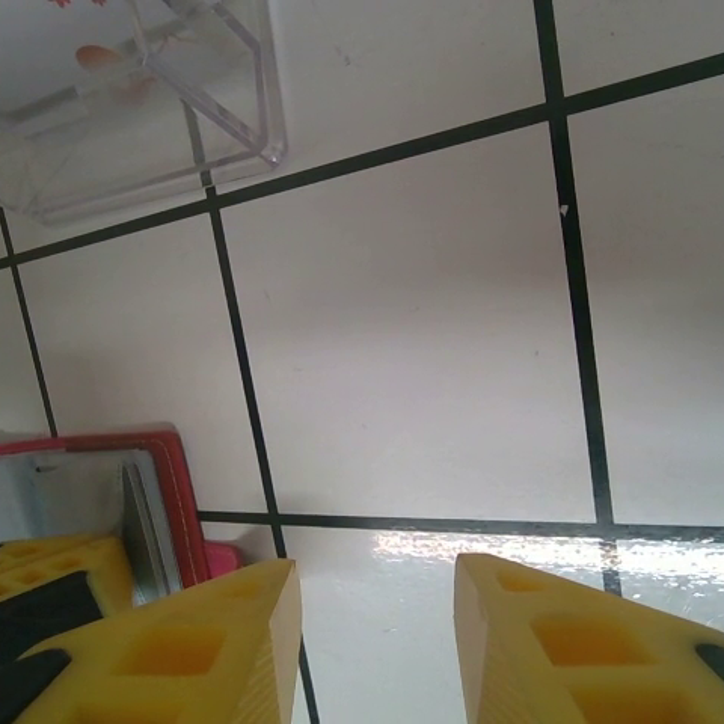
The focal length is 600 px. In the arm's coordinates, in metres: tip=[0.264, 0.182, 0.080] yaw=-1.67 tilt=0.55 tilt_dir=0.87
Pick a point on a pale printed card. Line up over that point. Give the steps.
Pale printed card: at (17, 53)
Where the gripper would land: (496, 460)
Error right in the image ≈ -0.117 m
Error up in the image ≈ 0.108 m
Image right, in the arm's axes = (cos(yaw), sin(yaw)) = (cos(-1.67), sin(-1.67)) = (-0.099, -0.995)
Image up, in the arm's axes = (-sin(yaw), cos(yaw)) = (0.995, -0.099)
Move = error right · image right + error up · image up = -0.117 · (-0.099, -0.995) + 0.108 · (0.995, -0.099) = (0.119, 0.106) m
Goal = tip + move = (0.264, 0.182) + (0.119, 0.106) = (0.383, 0.288) m
Distance to move = √(0.119² + 0.106²) = 0.159 m
Lined up to begin with (within 0.02 m)? 0.159 ≥ 0.02, so no
